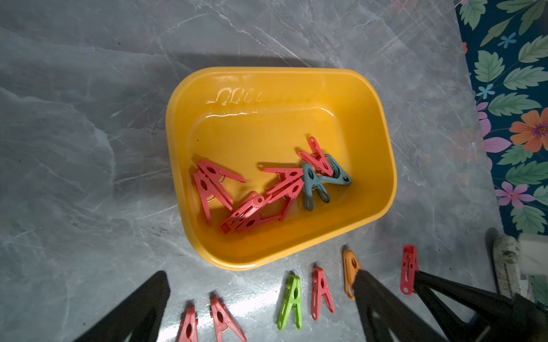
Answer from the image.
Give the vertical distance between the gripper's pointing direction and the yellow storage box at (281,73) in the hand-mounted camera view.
84 mm up

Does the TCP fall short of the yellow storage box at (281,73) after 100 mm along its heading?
Yep

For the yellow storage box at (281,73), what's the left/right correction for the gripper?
16 mm to the right

